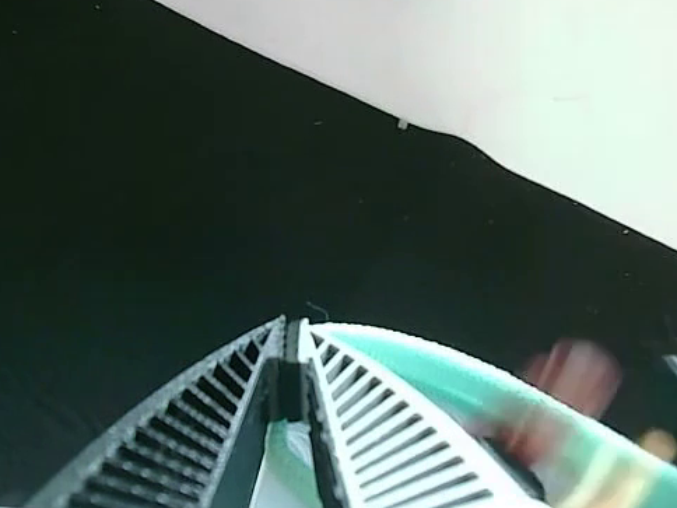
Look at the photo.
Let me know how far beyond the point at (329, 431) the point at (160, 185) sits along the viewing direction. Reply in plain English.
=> Behind the point at (329, 431), at a greater camera distance, sits the point at (160, 185), by 12.6 in.
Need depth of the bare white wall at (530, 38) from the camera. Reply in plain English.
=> The distance between the lens and the bare white wall at (530, 38) is 15.8 in.
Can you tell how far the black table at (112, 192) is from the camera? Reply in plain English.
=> The estimated depth of the black table at (112, 192) from the camera is 16.2 in.
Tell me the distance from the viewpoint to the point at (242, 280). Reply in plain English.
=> The range from the camera to the point at (242, 280) is 15.3 in.
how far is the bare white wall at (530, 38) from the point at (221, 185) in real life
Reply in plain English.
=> The 3D distance between the point at (221, 185) and the bare white wall at (530, 38) comes to 8.7 in.
